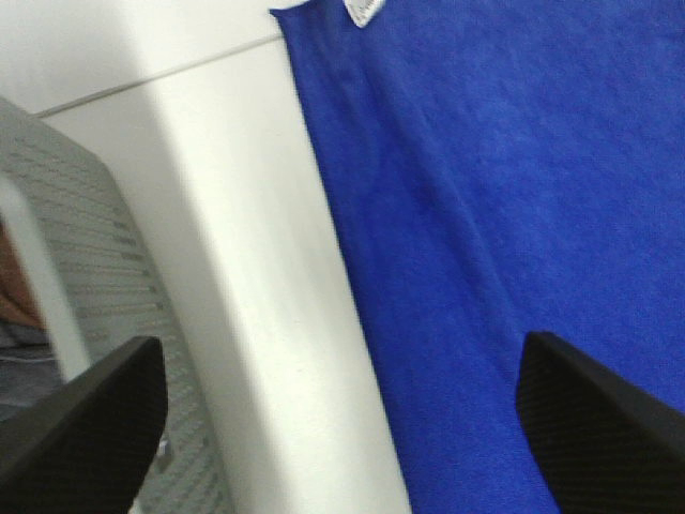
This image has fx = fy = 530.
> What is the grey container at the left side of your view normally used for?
It is normally used for holding or storing things, such as laundry.
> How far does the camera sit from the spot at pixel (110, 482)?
The spot at pixel (110, 482) has a depth from the camera of 3.7 inches.
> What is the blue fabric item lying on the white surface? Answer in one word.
Towel
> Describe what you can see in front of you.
A blue cloth is spread out over a white surface, with a small white tag at its top edge. A grey container with some brown and grey items in it is on the left. Two dark gripper fingers reach in from the bottom corners.
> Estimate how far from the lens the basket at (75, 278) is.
In this image, the depth of the basket at (75, 278) is roughly 9.0 inches.
